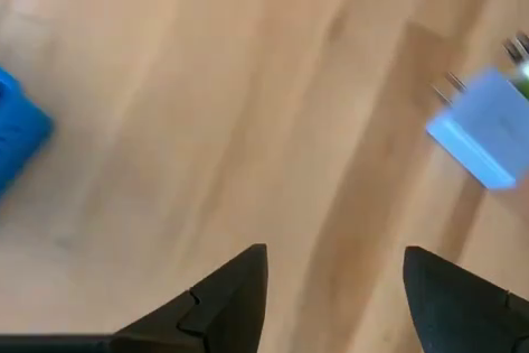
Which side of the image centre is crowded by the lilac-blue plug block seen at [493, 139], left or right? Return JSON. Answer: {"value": "right"}
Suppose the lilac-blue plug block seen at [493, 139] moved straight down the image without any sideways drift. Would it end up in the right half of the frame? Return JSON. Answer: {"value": "yes"}
